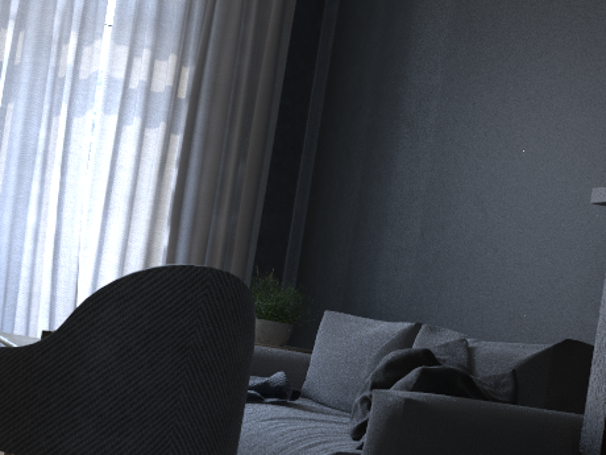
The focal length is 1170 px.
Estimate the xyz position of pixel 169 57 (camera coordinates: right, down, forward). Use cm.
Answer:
(-69, -87, 599)

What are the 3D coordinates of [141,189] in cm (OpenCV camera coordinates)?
(-82, -19, 589)

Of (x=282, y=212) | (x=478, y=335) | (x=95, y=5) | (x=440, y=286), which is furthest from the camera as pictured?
(x=282, y=212)

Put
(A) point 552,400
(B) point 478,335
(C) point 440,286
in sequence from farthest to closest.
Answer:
(C) point 440,286, (B) point 478,335, (A) point 552,400

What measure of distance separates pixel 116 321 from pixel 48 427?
0.27m

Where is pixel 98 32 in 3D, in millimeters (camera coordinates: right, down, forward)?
(-1031, -981, 5865)

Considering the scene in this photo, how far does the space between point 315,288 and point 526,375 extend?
262cm

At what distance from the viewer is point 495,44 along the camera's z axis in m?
4.61

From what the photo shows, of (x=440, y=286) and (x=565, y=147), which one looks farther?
(x=440, y=286)

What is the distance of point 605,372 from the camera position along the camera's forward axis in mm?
2891

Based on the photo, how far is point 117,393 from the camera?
239 centimetres

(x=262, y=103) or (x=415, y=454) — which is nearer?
(x=415, y=454)

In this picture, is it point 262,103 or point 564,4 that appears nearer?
point 564,4

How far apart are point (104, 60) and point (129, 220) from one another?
976 mm

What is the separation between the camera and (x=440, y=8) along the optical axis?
202 inches

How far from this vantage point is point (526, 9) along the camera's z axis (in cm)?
445

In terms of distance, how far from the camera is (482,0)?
15.7ft

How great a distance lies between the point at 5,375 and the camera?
2.44 meters

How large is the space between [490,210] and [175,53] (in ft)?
7.36

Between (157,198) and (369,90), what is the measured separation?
1.19 metres

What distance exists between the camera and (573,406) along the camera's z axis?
3317 mm

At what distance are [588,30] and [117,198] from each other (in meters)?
2.65

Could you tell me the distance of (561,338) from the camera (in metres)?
3.84
